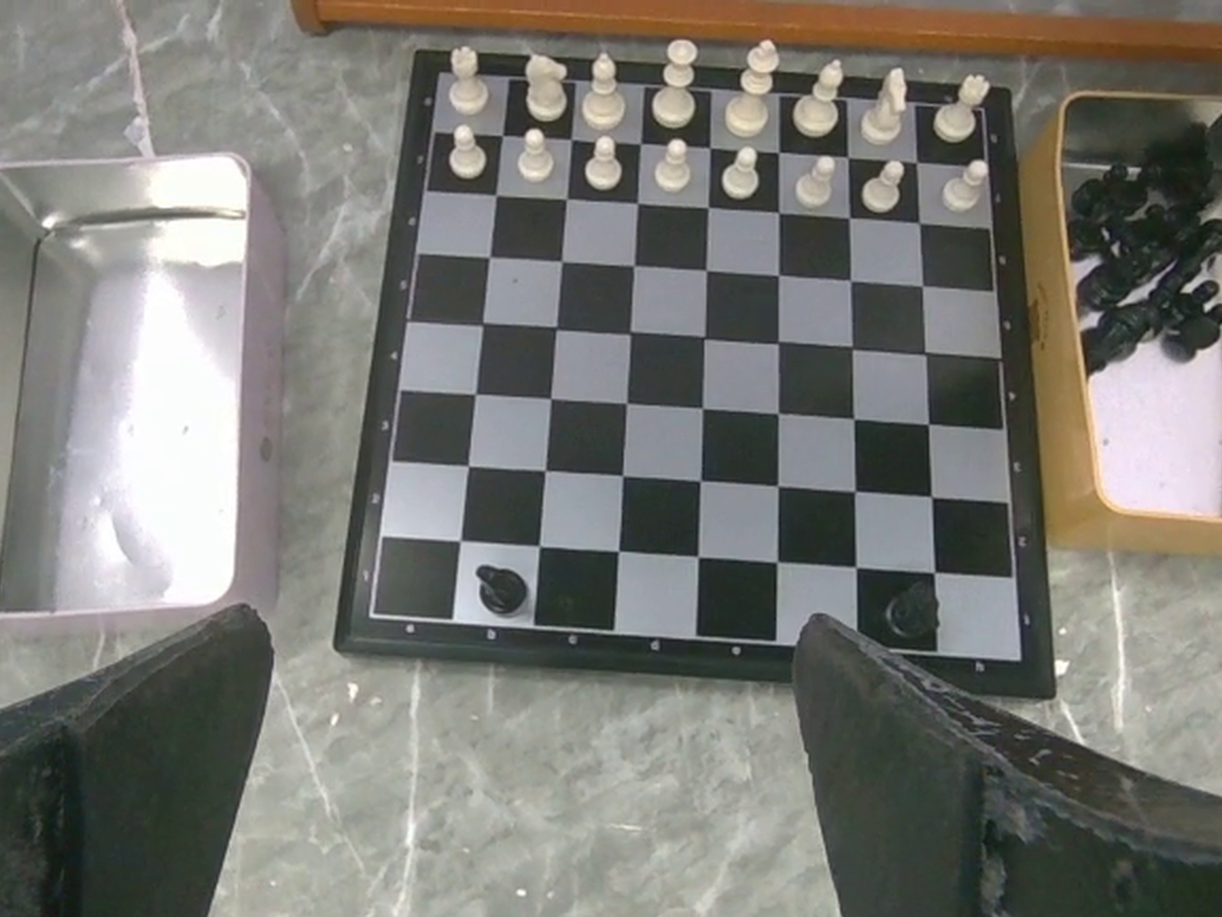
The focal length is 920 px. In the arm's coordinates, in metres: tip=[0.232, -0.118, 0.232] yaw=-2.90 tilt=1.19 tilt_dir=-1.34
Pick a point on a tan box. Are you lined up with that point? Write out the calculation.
Tan box: pixel (1220, 455)
Going straight down, the gripper lands at: (541, 726)
Offset right in the picture ~ 0.293 m
Offset up in the picture ~ 0.116 m
Picture right, in the arm's axes = (cos(yaw), sin(yaw)) = (cos(-2.90), sin(-2.90)) = (-0.971, -0.239)
Picture up, in the arm's axes = (-sin(yaw), cos(yaw)) = (0.239, -0.971)
Move = offset right * picture right + offset up * picture up = 0.293 * (-0.971, -0.239) + 0.116 * (0.239, -0.971) = (-0.257, -0.183) m
New position = tip + move = (0.232, -0.118) + (-0.257, -0.183) = (-0.025, -0.301) m
Distance to move = sqrt((-0.257)**2 + (-0.183)**2) = 0.315 m
Lined up (within 0.02 m)? 0.315 >= 0.02, so no
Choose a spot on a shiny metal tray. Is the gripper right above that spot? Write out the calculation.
Shiny metal tray: pixel (109, 402)
Going straight down, the gripper lands at: (541, 726)
Offset right in the picture ~ -0.193 m
Offset up in the picture ~ 0.137 m
Picture right, in the arm's axes = (cos(yaw), sin(yaw)) = (cos(-2.90), sin(-2.90)) = (-0.971, -0.239)
Picture up, in the arm's axes = (-sin(yaw), cos(yaw)) = (0.239, -0.971)
Move = offset right * picture right + offset up * picture up = -0.193 * (-0.971, -0.239) + 0.137 * (0.239, -0.971) = (0.220, -0.087) m
New position = tip + move = (0.232, -0.118) + (0.220, -0.087) = (0.452, -0.205) m
Distance to move = sqrt(0.220**2 + (-0.087)**2) = 0.237 m
Lined up (within 0.02 m)? 0.237 >= 0.02, so no
